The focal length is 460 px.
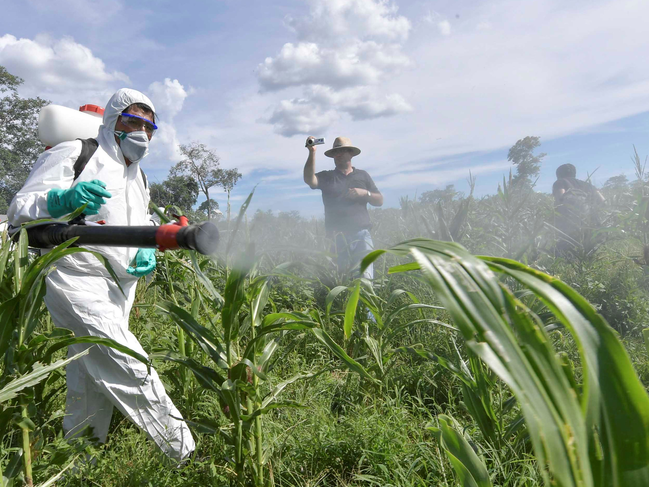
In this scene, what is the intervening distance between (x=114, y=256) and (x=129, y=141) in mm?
661

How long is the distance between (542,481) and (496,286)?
1431 millimetres

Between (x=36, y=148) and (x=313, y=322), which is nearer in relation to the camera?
(x=313, y=322)

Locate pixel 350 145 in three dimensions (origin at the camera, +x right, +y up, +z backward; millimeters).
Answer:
(268, 991, -4833)

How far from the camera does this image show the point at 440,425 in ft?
2.81

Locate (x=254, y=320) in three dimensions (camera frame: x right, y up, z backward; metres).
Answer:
(-0.26, -0.28, -1.64)

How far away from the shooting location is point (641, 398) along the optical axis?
463 mm

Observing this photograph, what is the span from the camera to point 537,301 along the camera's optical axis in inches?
106

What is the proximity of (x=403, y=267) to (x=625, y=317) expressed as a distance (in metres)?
3.35

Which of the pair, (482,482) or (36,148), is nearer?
(482,482)

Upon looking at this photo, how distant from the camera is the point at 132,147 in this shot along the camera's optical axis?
8.19 feet

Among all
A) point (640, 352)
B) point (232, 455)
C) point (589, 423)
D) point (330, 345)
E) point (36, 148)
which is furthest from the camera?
point (36, 148)

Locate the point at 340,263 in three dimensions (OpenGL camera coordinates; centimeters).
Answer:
(14, -20, -426)

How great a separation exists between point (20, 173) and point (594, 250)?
30.5 metres

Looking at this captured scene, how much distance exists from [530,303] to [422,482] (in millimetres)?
1545

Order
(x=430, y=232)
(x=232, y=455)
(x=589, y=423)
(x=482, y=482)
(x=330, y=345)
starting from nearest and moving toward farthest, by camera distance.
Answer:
(x=589, y=423)
(x=482, y=482)
(x=330, y=345)
(x=232, y=455)
(x=430, y=232)

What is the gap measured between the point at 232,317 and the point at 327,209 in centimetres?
326

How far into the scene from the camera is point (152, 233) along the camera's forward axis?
1357mm

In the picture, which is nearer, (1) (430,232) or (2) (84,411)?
(2) (84,411)

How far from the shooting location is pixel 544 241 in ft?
18.6

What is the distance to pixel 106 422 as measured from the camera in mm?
2187

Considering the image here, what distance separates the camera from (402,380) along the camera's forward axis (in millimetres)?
2696

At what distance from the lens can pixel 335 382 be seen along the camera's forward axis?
2710mm
